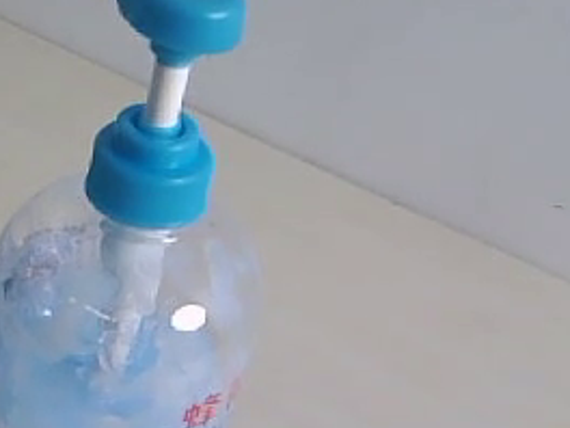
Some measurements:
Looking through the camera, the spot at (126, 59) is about 774 mm away.
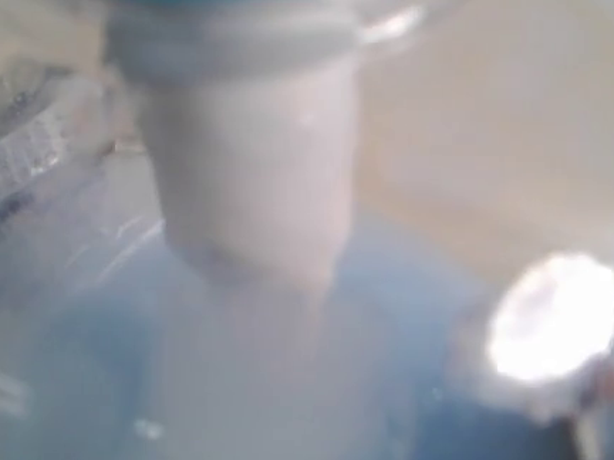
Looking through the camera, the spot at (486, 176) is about 284 mm away.
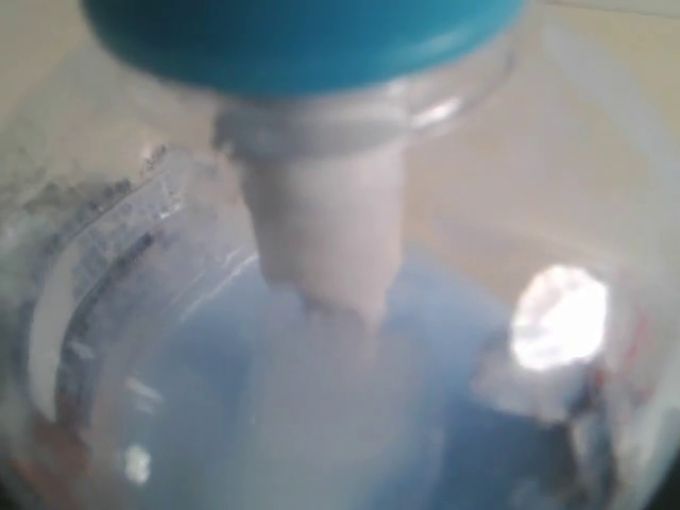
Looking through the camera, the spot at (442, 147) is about 325 mm away.
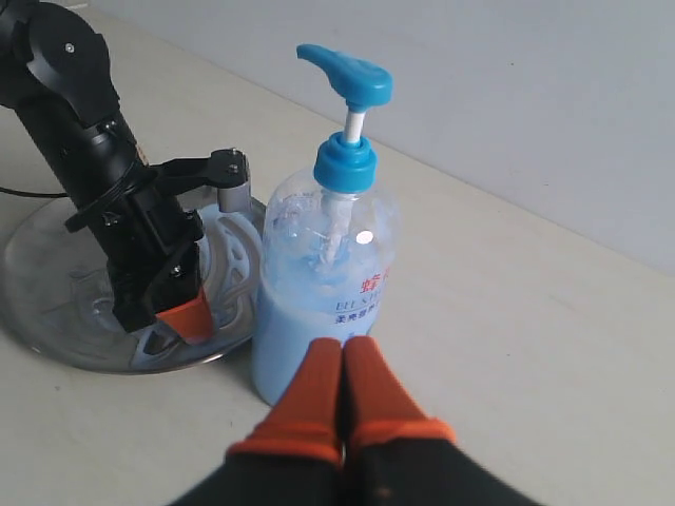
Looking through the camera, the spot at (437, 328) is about 494 mm away.
